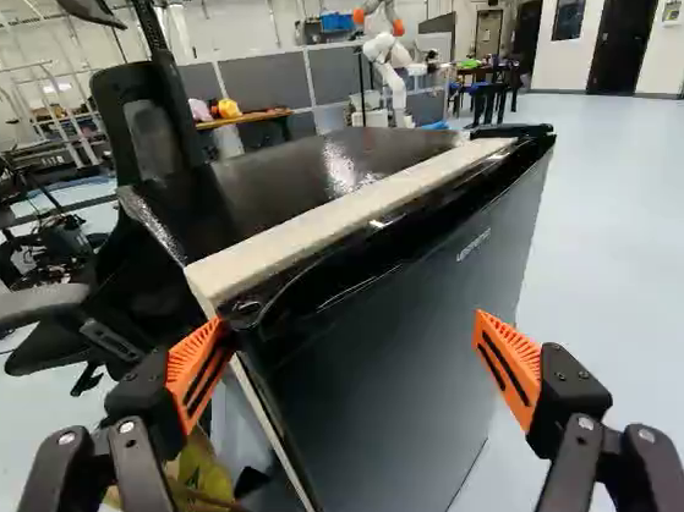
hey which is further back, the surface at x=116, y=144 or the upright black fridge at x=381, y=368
That's the surface at x=116, y=144.
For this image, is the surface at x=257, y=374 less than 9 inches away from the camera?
Yes.
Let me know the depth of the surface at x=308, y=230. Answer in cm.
Roughly 21 centimetres.
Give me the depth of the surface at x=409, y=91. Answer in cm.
About 326 centimetres from the camera.
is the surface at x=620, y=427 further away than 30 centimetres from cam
Yes.
